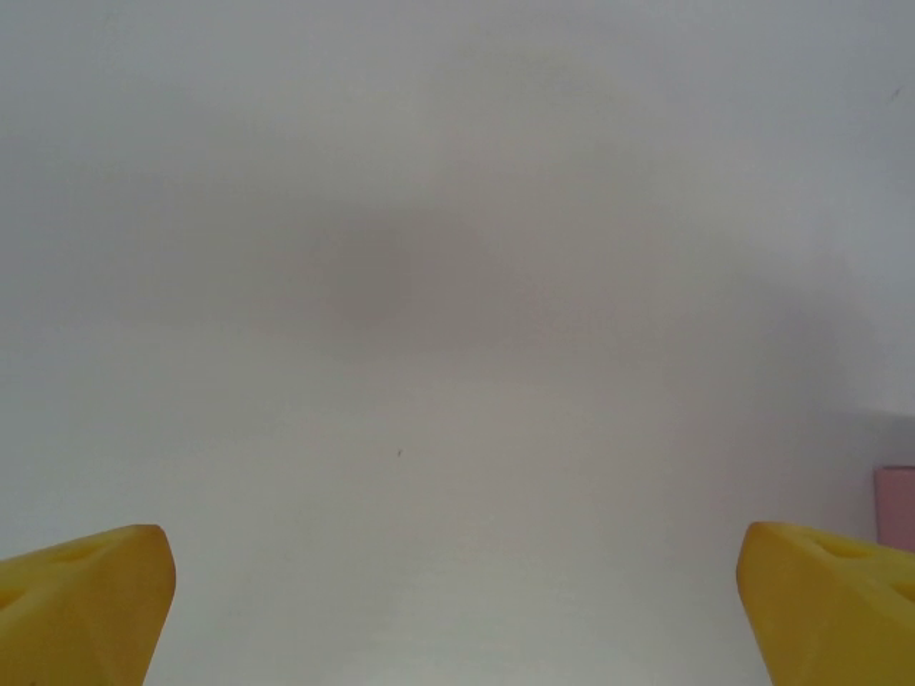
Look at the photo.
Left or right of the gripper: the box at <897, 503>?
right
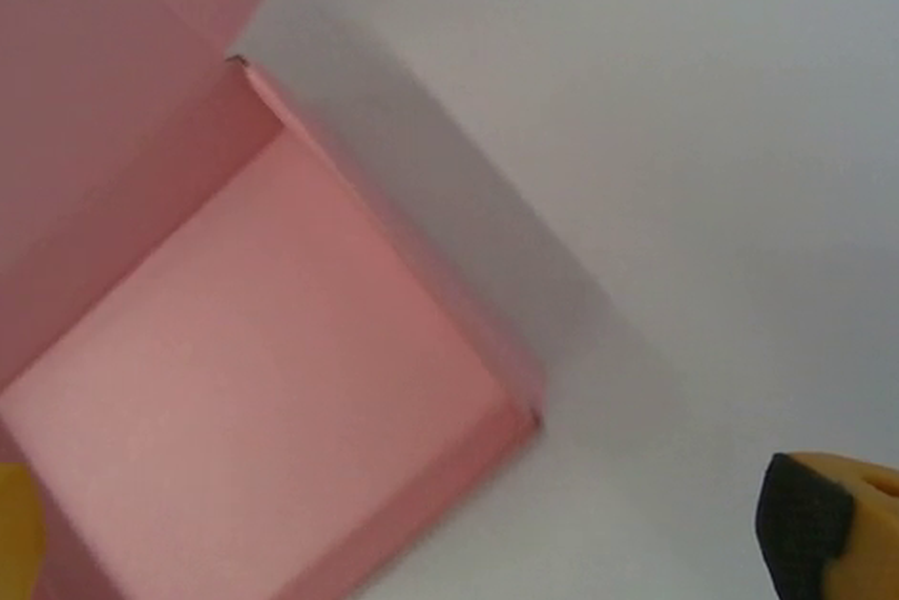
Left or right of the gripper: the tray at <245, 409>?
left
